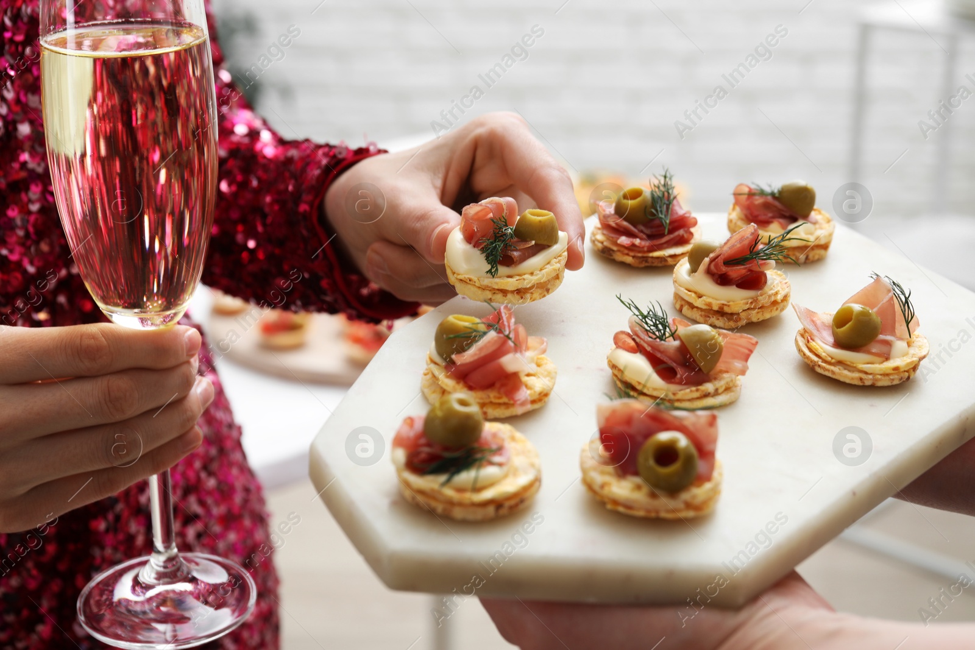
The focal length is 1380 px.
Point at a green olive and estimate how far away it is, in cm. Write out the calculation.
Location: (668, 461)
Endpoints: (653, 435), (682, 489)
Span in the image = √((682 - 653)² + (489 - 435)²) = 61 px
Physical span ≈ 2.1 cm
Depth = focal length · physical span / span in the image = 1380 · 2.1 / 61 = 47.5 cm
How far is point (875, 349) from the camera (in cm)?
56.6
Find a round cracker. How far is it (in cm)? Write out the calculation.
Location: (643, 493)
Endpoints: (582, 476), (714, 506)
Span in the image = √((714 - 582)² + (506 - 476)²) = 135 px
Physical span ≈ 4.7 cm
Depth = focal length · physical span / span in the image = 1380 · 4.7 / 135 = 48.0 cm
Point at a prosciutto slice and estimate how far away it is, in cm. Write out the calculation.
Location: (680, 357)
Endpoints: (613, 344), (747, 360)
Span in the image = √((747 - 613)² + (360 - 344)²) = 135 px
Physical span ≈ 5.4 cm
Depth = focal length · physical span / span in the image = 1380 · 5.4 / 135 = 55.2 cm
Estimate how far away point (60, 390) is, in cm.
49.6
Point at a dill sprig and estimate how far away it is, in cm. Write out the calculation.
Location: (461, 462)
Endpoints: (421, 473), (500, 449)
Span in the image = √((500 - 421)² + (473 - 449)²) = 83 px
Physical span ≈ 2.9 cm
Depth = focal length · physical span / span in the image = 1380 · 2.9 / 83 = 48.2 cm
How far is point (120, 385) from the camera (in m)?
0.495
